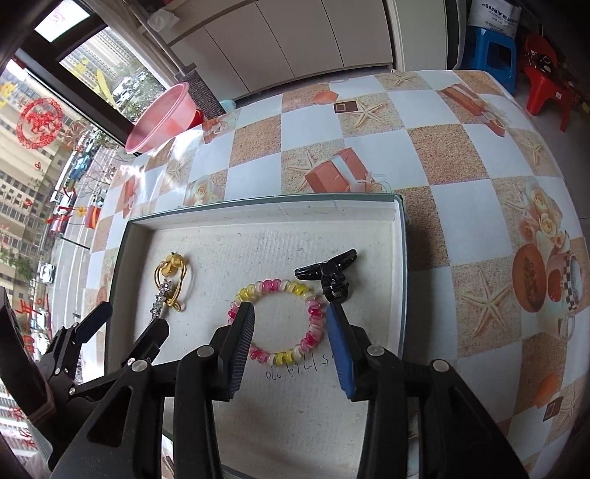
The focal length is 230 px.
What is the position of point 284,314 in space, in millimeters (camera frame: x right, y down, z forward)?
(-3, 45, 160)

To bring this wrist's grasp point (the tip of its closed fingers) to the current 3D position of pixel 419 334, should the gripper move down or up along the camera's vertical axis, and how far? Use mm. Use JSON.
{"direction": "down", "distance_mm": 19}

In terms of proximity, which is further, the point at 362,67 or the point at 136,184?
the point at 362,67

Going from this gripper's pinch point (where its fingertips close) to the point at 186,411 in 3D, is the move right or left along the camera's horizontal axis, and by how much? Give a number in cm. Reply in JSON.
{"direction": "left", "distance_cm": 3.1}

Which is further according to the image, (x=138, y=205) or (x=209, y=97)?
(x=209, y=97)

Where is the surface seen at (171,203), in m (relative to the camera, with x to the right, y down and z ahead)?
(-0.150, -0.061, 0.257)

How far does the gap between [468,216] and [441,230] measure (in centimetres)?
2.9

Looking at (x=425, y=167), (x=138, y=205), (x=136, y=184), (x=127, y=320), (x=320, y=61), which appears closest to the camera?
(x=425, y=167)

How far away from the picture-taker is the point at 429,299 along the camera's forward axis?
131 mm

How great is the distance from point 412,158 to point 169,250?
0.853 ft

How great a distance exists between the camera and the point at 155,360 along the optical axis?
193mm

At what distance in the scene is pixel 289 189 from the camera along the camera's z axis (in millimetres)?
197

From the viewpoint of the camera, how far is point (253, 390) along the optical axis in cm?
15.0

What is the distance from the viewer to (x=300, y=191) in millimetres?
193

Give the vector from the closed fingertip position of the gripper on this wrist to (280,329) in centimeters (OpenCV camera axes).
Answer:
(-0.7, 2.0, 2.9)

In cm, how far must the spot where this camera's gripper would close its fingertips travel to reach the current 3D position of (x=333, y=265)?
4.2

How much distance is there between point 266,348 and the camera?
0.157m

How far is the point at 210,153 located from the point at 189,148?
2.32 inches

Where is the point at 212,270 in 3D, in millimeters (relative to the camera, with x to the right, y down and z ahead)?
(-69, 17, 196)

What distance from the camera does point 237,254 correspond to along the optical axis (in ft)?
0.628

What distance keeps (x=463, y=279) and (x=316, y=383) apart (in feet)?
0.416

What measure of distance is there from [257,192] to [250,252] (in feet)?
0.201

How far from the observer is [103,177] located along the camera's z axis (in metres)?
2.829

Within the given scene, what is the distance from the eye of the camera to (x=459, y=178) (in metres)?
0.142

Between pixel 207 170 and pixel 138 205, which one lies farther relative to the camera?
pixel 138 205

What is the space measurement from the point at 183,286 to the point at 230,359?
152mm

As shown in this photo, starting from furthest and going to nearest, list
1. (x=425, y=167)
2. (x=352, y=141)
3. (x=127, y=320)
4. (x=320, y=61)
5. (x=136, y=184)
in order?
(x=320, y=61), (x=136, y=184), (x=127, y=320), (x=352, y=141), (x=425, y=167)
